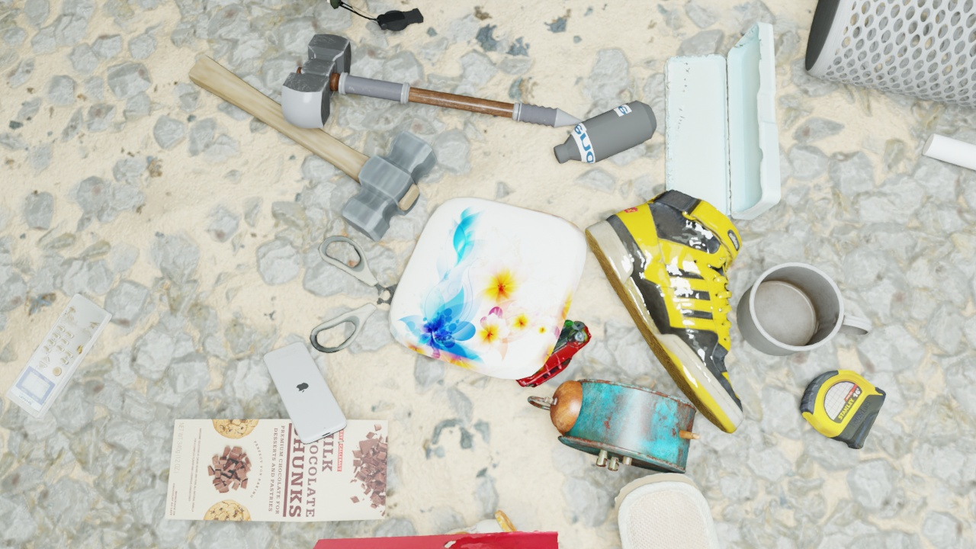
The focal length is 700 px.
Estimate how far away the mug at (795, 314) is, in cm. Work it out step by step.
Edge pixels: (737, 324), (871, 324)
Actual span parallel to the image plane ≈ 13.0 cm
Span in pixels = 871 − 737 = 134 px
Distance = focal length × actual span / span in pixels = 700 × 13.0 / 134 = 67.9 cm
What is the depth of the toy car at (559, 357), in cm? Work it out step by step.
Edge pixels: (583, 323), (531, 387)
Actual span parallel to the image plane ≈ 8.4 cm
Span in pixels = √((583 − 531)² + (387 − 323)²) = 82 px
Distance = focal length × actual span / span in pixels = 700 × 8.4 / 82 = 71.7 cm
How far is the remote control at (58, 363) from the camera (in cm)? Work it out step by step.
Edge pixels: (94, 302), (22, 409)
Actual span parallel to the image plane ≈ 14.5 cm
Span in pixels = √((94 − 22)² + (409 − 302)²) = 129 px
Distance = focal length × actual span / span in pixels = 700 × 14.5 / 129 = 78.7 cm
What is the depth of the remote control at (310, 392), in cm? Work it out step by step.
Edge pixels: (284, 346), (325, 437)
Actual span parallel to the image plane ≈ 10.0 cm
Span in pixels = √((325 − 284)² + (437 − 346)²) = 100 px
Distance = focal length × actual span / span in pixels = 700 × 10.0 / 100 = 70.0 cm
